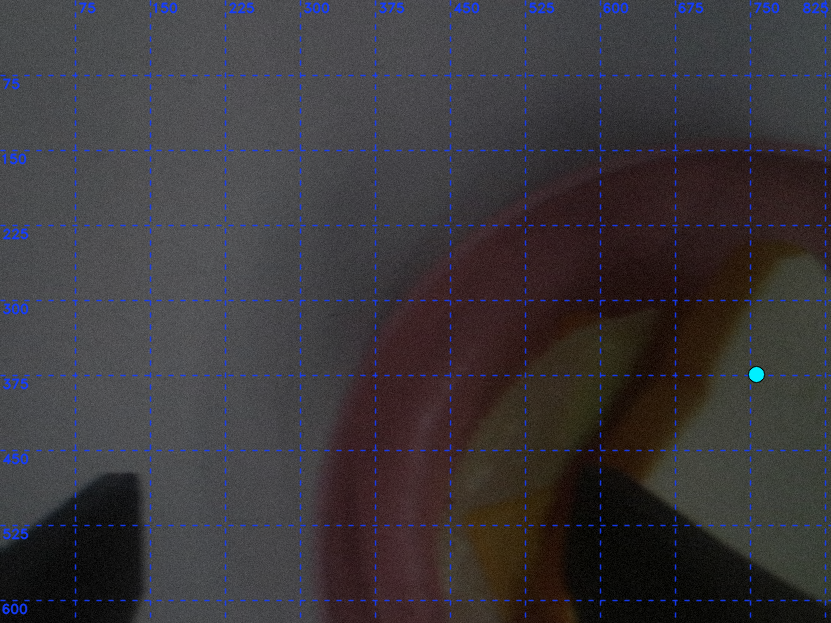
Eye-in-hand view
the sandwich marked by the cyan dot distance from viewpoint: 0.167 m
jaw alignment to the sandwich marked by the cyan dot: 0.090 m to the right and 0.004 m up
